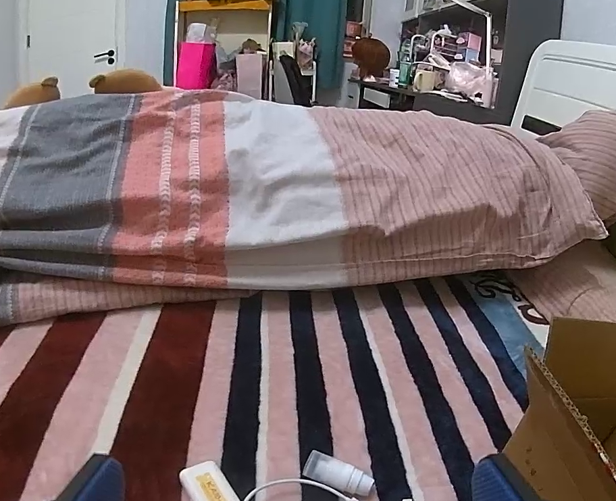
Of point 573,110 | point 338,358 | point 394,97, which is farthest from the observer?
point 394,97

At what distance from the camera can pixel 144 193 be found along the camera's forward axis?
53.3cm

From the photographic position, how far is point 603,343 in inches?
11.09

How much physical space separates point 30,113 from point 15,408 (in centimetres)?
48.3

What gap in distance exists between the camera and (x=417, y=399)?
0.422m

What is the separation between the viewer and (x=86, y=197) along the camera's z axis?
0.511m

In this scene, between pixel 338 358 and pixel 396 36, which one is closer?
pixel 338 358

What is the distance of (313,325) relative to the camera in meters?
0.540

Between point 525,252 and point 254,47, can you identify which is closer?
point 525,252

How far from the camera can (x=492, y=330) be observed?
0.564m

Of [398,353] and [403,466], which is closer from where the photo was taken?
[403,466]

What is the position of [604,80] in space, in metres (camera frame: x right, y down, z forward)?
(0.871, -0.564, 0.936)

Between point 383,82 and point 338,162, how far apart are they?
5.715 ft

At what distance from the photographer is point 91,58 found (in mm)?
2575

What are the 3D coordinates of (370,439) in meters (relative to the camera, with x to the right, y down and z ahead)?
(0.062, 0.180, 0.365)

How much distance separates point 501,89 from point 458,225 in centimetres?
115.1

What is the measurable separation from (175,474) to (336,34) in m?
2.848

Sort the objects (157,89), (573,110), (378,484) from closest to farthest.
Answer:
1. (378,484)
2. (157,89)
3. (573,110)

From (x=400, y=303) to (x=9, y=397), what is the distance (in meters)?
0.541

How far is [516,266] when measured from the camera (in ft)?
1.997

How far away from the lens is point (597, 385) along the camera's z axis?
0.285 metres

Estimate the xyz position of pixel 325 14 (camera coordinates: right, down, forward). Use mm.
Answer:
(127, -1634, 2514)

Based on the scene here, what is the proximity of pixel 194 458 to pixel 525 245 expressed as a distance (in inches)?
22.15
